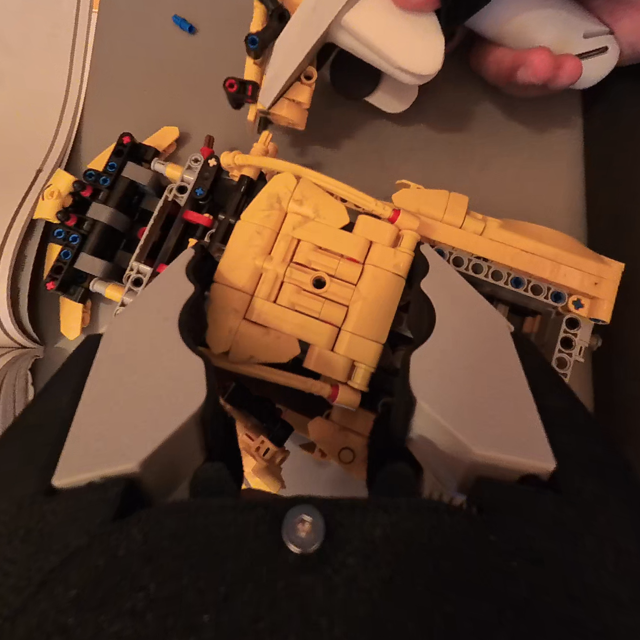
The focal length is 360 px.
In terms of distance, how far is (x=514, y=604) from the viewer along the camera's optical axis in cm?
4.8

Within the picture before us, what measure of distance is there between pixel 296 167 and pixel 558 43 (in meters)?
0.134

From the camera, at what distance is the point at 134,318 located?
0.092 meters

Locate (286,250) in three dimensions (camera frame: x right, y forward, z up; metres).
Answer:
(-0.012, 0.121, 0.025)

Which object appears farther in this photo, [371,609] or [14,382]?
[14,382]

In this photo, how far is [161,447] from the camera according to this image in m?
0.066

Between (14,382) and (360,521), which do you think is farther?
(14,382)

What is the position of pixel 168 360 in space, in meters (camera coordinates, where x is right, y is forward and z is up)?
(-0.034, 0.082, -0.008)

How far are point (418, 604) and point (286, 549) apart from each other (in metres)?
0.017

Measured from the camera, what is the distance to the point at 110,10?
198 mm

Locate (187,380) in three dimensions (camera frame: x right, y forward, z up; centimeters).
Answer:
(-2.8, 7.8, -1.2)

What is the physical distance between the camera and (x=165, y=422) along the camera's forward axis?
70 mm

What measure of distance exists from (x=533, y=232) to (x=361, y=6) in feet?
0.373

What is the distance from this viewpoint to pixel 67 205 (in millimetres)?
164

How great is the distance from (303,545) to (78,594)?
0.091 ft

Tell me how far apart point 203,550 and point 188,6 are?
27.6 cm

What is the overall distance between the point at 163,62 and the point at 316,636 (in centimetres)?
26.0

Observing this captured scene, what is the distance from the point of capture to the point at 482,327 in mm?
93

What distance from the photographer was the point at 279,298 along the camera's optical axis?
122 mm

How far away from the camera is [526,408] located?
2.93 inches
